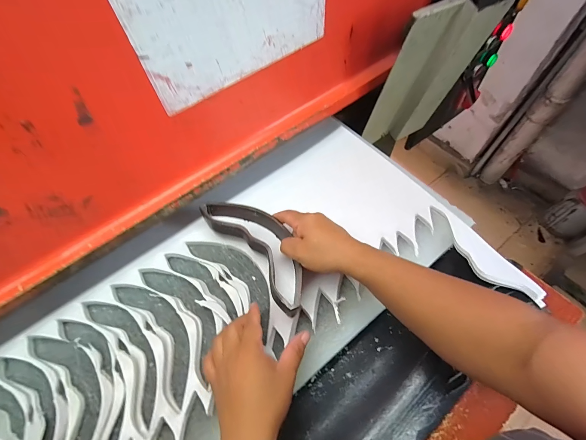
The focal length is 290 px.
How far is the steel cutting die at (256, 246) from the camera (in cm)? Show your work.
Edge pixels: (204, 203), (298, 312)
True size ≈ 20.1 cm
Apparent size = √((298 − 204)² + (312 − 203)²) = 144 px
Depth = focal length × true size / apparent size = 290 × 20.1 / 144 = 40.5 cm
